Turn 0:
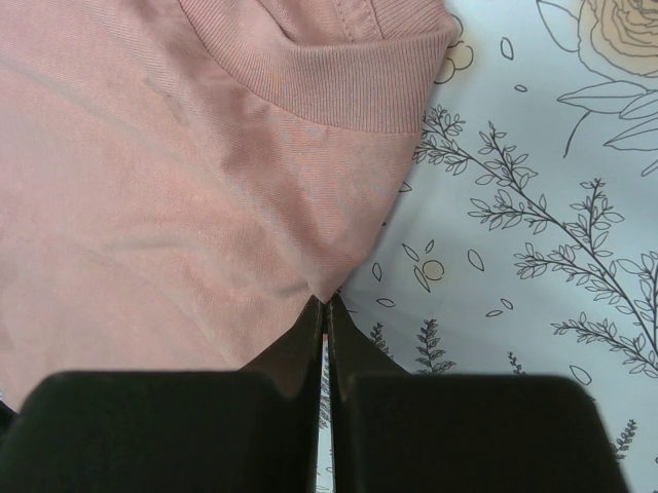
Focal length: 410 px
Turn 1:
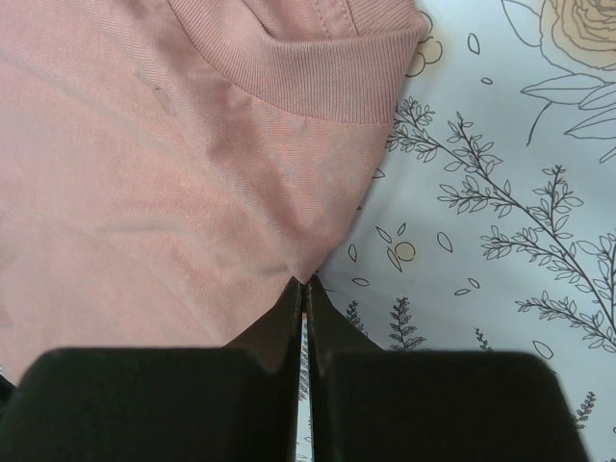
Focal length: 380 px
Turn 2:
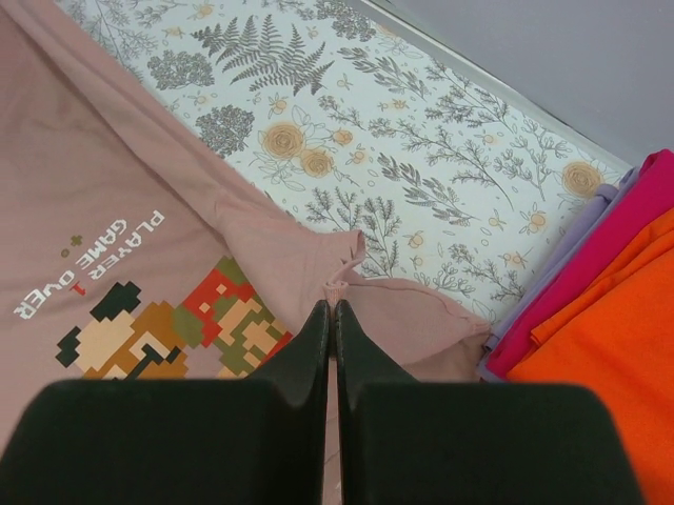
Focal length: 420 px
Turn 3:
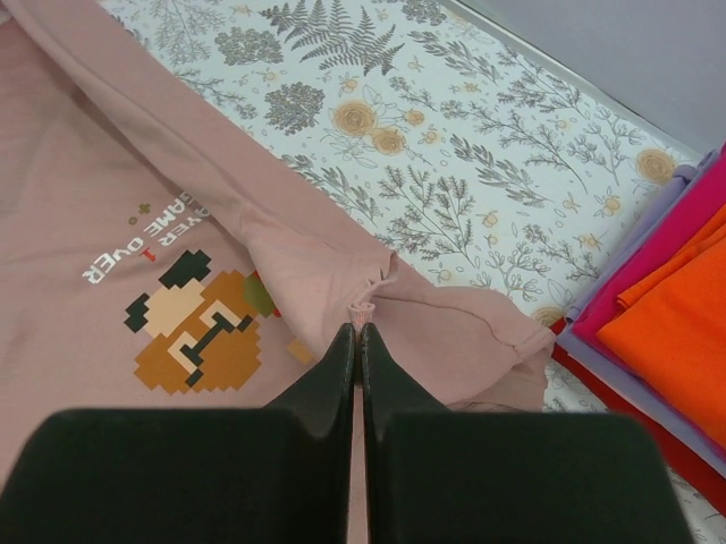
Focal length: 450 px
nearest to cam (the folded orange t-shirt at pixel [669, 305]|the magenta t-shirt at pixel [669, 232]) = folded orange t-shirt
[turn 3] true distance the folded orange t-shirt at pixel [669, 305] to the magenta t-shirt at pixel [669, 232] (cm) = 7
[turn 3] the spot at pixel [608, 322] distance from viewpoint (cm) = 29
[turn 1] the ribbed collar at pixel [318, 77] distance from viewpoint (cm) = 12
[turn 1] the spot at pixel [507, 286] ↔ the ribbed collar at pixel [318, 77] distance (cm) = 9
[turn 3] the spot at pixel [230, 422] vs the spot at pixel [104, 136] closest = spot at pixel [230, 422]
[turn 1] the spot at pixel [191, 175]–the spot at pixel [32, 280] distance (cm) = 14
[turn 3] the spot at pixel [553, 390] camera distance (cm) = 34
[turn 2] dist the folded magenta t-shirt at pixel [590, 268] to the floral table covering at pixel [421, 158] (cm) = 18
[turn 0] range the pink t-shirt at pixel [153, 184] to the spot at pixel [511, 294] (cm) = 14
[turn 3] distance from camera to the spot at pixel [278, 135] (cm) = 42
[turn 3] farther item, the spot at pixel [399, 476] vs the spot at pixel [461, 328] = spot at pixel [461, 328]
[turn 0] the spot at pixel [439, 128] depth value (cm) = 12
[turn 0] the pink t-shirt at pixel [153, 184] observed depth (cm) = 16
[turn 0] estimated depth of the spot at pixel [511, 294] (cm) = 13
